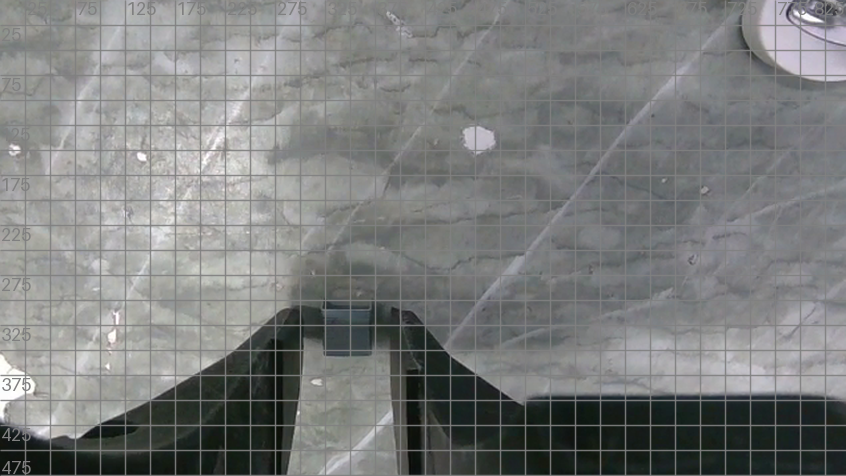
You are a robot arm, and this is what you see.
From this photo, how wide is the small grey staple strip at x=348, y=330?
The small grey staple strip at x=348, y=330 measures 0.013 m across.
